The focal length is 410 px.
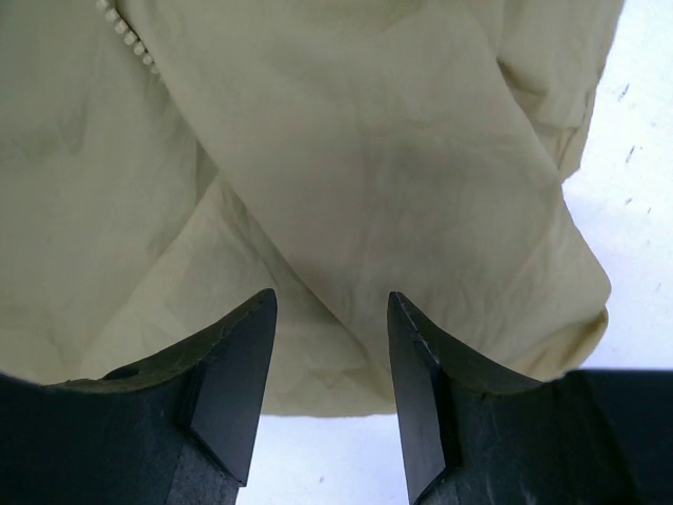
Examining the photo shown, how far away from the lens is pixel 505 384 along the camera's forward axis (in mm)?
69

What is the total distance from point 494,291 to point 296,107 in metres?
0.115

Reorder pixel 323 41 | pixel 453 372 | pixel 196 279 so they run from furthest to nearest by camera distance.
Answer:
pixel 196 279 → pixel 323 41 → pixel 453 372

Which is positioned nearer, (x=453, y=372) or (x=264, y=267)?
(x=453, y=372)

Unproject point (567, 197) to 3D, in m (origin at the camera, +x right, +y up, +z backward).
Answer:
(0.124, 0.030, -0.230)

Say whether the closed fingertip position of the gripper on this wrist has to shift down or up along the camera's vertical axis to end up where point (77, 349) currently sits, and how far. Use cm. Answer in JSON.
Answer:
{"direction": "down", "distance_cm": 2.3}

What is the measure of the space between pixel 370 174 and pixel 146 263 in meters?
0.096

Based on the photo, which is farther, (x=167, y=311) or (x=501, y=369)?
(x=167, y=311)

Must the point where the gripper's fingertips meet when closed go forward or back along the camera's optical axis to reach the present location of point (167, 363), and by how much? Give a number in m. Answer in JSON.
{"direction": "back", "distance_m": 0.067}

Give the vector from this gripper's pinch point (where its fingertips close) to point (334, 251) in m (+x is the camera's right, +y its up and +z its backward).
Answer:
(0.001, 0.018, -0.020)

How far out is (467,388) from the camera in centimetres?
6.4

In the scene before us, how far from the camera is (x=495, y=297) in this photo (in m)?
0.185

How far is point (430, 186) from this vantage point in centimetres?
16.7

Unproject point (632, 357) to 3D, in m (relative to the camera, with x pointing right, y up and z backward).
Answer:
(0.203, -0.075, -0.289)

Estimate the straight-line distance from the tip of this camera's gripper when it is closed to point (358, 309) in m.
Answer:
0.034

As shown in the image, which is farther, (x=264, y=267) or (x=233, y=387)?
(x=264, y=267)

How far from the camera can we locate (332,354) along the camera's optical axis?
19.4cm

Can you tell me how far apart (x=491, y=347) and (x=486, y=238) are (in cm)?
5.2

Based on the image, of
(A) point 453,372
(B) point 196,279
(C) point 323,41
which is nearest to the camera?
(A) point 453,372

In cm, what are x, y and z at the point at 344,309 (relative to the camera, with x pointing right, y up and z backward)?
(0.0, -2.6, -18.0)

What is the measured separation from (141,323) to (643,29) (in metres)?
0.280

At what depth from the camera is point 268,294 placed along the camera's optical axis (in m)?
0.140

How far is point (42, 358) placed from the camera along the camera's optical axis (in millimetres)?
167

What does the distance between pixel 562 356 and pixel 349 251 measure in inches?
5.18

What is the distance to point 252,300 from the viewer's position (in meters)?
0.132

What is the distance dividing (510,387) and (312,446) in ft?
0.629

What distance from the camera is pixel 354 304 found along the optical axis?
0.179 m
